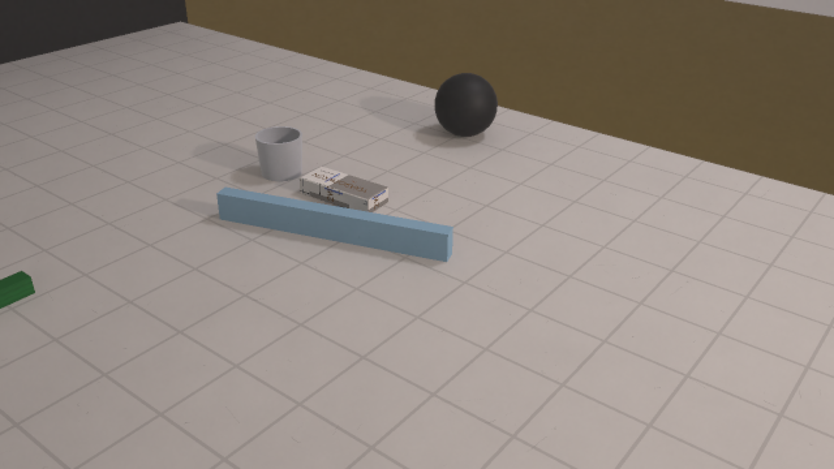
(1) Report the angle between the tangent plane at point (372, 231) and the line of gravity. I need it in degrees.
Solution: 0
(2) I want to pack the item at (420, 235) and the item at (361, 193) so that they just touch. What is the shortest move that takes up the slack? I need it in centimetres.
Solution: 3.0
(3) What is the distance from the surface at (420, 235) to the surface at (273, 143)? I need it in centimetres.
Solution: 16.2
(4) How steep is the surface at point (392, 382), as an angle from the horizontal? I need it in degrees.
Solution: 0
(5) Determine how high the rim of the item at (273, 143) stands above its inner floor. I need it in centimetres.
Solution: 3.1
